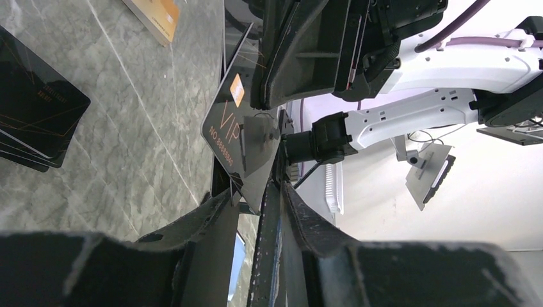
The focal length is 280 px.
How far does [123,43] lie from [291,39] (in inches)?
7.35

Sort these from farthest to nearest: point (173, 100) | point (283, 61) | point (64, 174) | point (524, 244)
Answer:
point (524, 244) > point (173, 100) > point (64, 174) > point (283, 61)

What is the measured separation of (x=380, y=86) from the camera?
0.310 metres

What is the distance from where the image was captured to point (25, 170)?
6.43 inches

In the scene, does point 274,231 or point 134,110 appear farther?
point 274,231

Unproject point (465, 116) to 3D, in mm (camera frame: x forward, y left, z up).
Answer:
(406, -289, 58)

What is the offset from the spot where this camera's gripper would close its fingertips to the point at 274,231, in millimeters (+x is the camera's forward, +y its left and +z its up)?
(330, -12, -114)

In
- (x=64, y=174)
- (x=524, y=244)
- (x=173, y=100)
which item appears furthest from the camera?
(x=524, y=244)

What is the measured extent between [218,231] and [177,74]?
0.264 metres

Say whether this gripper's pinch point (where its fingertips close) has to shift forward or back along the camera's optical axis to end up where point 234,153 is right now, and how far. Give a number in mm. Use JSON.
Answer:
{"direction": "back", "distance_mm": 33}

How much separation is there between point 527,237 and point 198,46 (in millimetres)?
2579

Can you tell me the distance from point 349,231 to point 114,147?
2.150 m

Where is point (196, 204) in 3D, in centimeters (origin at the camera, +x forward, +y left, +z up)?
(30.4, 8.1, -5.4)

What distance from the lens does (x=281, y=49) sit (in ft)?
0.442

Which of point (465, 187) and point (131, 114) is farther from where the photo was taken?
point (465, 187)

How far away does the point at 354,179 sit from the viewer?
4.937 feet

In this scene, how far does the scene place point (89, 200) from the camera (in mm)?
196

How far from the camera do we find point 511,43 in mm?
312

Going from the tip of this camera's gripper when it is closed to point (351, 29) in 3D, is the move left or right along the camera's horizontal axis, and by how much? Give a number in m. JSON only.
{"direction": "right", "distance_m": 0.058}

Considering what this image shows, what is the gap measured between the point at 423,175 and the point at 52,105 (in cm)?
93.2

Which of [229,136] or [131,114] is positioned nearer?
[229,136]

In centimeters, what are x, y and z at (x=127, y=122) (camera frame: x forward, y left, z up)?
(23.7, 12.4, 2.8)

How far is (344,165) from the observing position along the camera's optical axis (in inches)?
55.49

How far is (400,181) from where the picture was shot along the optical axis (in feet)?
4.913

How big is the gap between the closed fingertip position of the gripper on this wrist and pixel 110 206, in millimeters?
132

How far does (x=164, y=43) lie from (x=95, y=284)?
30.9 centimetres

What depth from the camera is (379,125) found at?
473 millimetres
